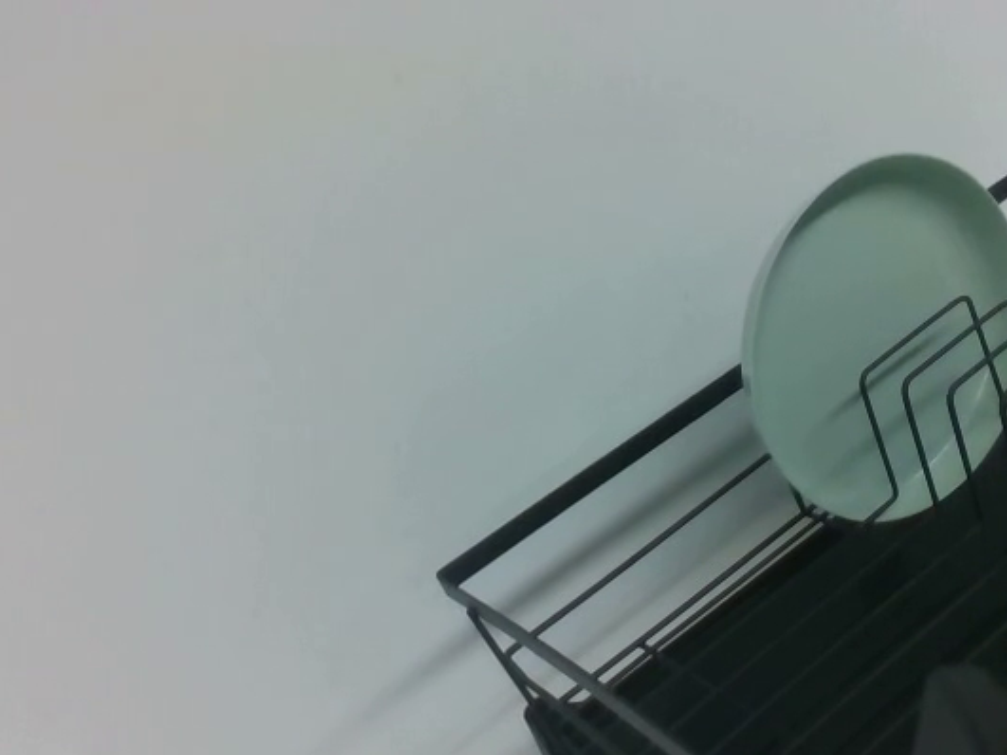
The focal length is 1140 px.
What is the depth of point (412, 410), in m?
0.586
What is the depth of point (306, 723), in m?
0.599
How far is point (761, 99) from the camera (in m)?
0.647
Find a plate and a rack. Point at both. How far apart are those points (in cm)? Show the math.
Plate: at (903, 236), depth ≈ 59.2 cm
Rack: at (727, 735), depth ≈ 54.6 cm
Gap in the image plane ≈ 26.5 cm
Depth gap = 59.2 - 54.6 = 4.6 cm
Total distance = sqrt(gap in the image plane^2 + depth gap^2) = sqrt(26.5^2 + 4.6^2) = 26.9 cm
